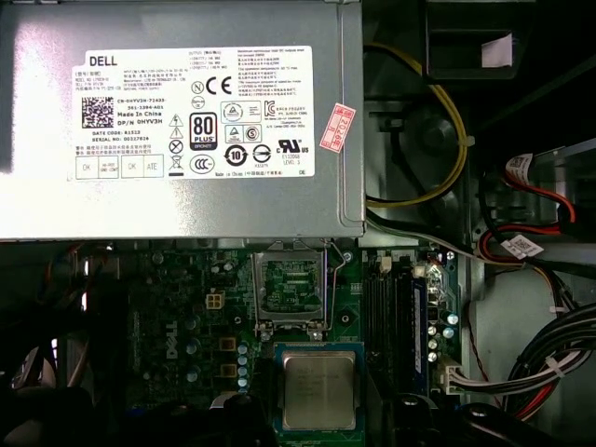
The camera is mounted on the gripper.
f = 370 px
### Give the depth of the point at (386,400) relative to the camera. (Unit: centimetres)
11.1

### Would you say the point at (394,119) or the point at (533,372) is farther from the camera?
point at (394,119)

### Estimate how far from the lens the point at (30,381) is. (Unit: centimetres)
15.8

